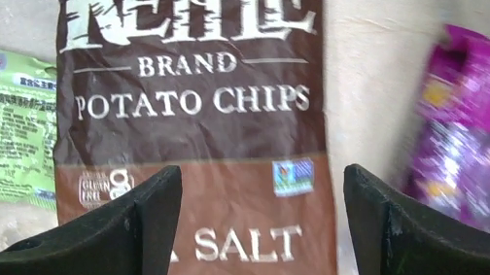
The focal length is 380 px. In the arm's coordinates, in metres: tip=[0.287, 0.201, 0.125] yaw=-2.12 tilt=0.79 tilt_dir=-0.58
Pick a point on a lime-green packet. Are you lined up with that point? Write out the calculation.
Lime-green packet: at (16, 85)
Where the gripper would land if lowered vertically: (260, 147)
Error right in the picture: about -0.155 m
Error up in the picture: about 0.037 m
Picture right, in the arm's axes = (cos(yaw), sin(yaw)) = (cos(-2.12), sin(-2.12)) = (-0.522, -0.853)
Picture up, in the arm's axes = (-sin(yaw), cos(yaw)) = (0.853, -0.522)
Move = error right * picture right + error up * picture up = -0.155 * (-0.522, -0.853) + 0.037 * (0.853, -0.522) = (0.112, 0.113) m
Goal = tip + move = (0.287, 0.201) + (0.112, 0.113) = (0.399, 0.314) m
Distance to move = sqrt(0.112^2 + 0.113^2) = 0.159 m
Lined up (within 0.02 m)? 0.159 >= 0.02, so no
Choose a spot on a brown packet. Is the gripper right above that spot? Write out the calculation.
Brown packet: at (191, 24)
Where the gripper would land if lowered vertically: (260, 147)
Error right in the picture: about -0.038 m
Error up in the picture: about 0.068 m
Picture right, in the arm's axes = (cos(yaw), sin(yaw)) = (cos(-2.12), sin(-2.12)) = (-0.522, -0.853)
Picture up, in the arm's axes = (-sin(yaw), cos(yaw)) = (0.853, -0.522)
Move = error right * picture right + error up * picture up = -0.038 * (-0.522, -0.853) + 0.068 * (0.853, -0.522) = (0.078, -0.003) m
Goal = tip + move = (0.287, 0.201) + (0.078, -0.003) = (0.365, 0.198) m
Distance to move = sqrt(0.078^2 + (-0.003)^2) = 0.078 m
Lined up (within 0.02 m)? 0.078 >= 0.02, so no
